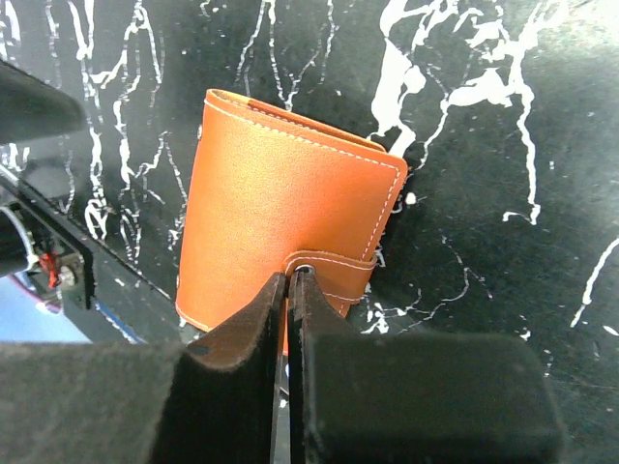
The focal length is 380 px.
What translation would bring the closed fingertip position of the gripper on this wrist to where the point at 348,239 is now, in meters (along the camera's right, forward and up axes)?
(0.023, -0.003, 0.015)

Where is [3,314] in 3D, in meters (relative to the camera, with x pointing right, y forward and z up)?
(-0.439, 0.539, -0.113)

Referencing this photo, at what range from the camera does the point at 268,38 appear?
16.2cm

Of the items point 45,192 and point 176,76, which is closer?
point 176,76

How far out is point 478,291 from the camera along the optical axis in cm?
14.6

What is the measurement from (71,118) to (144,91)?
48mm

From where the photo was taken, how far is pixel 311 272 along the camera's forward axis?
0.464 ft

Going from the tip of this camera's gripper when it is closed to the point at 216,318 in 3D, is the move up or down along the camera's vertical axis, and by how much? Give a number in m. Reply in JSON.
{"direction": "down", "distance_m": 0.020}

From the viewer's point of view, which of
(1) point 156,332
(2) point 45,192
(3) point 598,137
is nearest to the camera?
(3) point 598,137

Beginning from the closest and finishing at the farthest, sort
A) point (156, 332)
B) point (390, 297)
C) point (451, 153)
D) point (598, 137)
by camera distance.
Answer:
point (598, 137) < point (451, 153) < point (390, 297) < point (156, 332)

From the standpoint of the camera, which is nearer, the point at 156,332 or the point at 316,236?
the point at 316,236

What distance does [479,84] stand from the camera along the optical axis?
124 mm

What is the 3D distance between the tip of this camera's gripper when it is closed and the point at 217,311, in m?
0.042

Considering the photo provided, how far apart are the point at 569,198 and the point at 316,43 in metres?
0.107

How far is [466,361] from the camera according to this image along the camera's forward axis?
33mm

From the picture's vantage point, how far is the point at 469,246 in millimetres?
142

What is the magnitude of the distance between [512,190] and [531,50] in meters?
0.043

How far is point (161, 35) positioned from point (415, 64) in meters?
0.138

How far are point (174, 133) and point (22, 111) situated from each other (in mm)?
69

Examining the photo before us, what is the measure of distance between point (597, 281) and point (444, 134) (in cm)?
7.0

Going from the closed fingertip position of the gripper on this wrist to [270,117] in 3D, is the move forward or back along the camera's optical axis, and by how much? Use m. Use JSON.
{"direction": "back", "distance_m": 0.019}

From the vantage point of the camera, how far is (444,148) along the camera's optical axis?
0.136m

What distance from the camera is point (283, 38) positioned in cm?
15.8

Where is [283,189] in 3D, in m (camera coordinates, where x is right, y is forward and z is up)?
(-0.009, 0.138, 0.016)

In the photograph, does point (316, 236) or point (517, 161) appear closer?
point (517, 161)

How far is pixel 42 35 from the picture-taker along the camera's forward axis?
0.846ft

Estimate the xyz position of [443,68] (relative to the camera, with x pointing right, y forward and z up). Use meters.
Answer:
(0.045, 0.128, 0.057)
